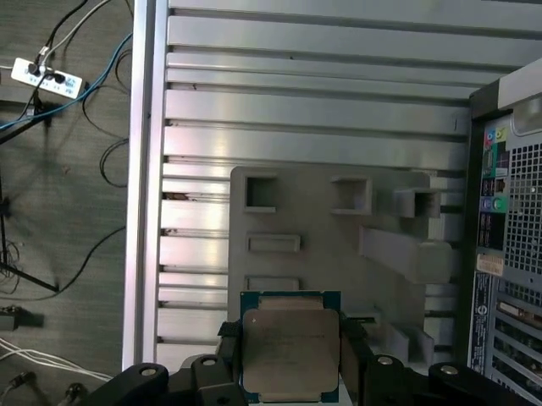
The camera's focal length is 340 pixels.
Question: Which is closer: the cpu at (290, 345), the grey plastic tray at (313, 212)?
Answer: the cpu

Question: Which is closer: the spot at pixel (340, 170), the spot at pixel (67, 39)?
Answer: the spot at pixel (340, 170)

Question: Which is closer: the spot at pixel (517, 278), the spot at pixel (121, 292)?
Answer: the spot at pixel (517, 278)

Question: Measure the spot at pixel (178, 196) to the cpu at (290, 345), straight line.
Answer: 0.259m

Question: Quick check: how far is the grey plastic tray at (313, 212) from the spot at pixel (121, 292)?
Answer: 1.048m

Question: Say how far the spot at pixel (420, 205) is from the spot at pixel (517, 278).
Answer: 0.106m

